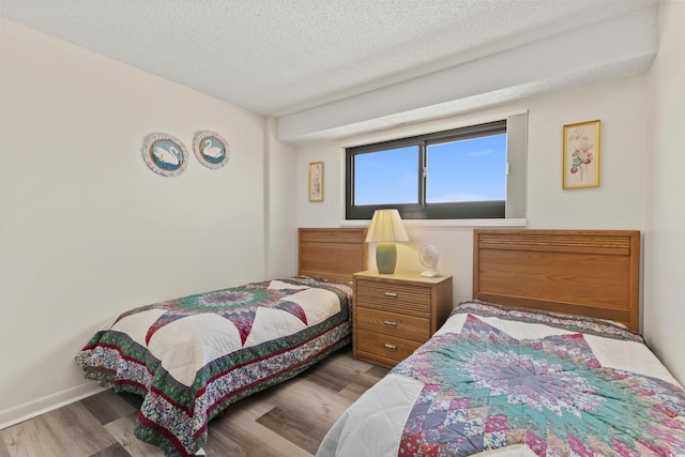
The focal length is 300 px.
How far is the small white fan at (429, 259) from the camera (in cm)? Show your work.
Edge pixels: (428, 244), (430, 277)
Actual size ≈ 27.3 cm
Apparent size = sqrt((430 - 428)^2 + (277 - 244)^2) = 33 px
Depth = focal length * actual size / apparent size = 300 * 27.3 / 33 = 248.2 cm
